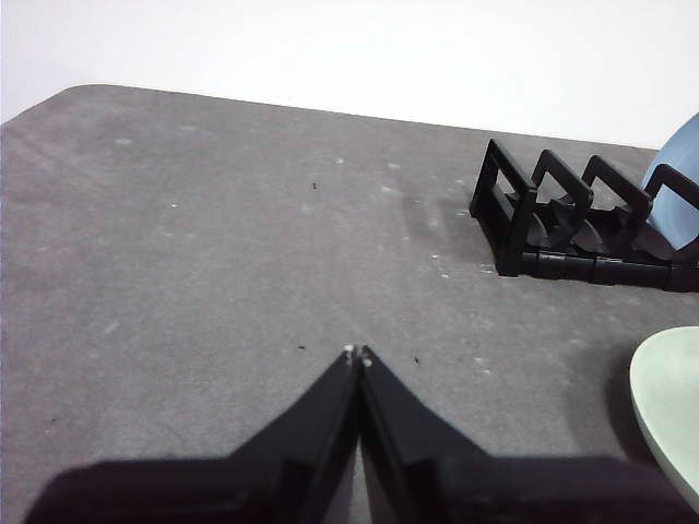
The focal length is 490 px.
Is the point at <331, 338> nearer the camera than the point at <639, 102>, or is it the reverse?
Closer: the point at <331, 338>

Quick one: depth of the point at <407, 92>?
Roughly 748 millimetres from the viewpoint.

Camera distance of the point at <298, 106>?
It's roughly 750 millimetres from the lens.

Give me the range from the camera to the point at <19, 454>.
That's 225 millimetres.

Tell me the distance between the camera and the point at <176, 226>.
About 409 millimetres.

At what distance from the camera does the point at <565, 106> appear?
Its depth is about 772 millimetres.

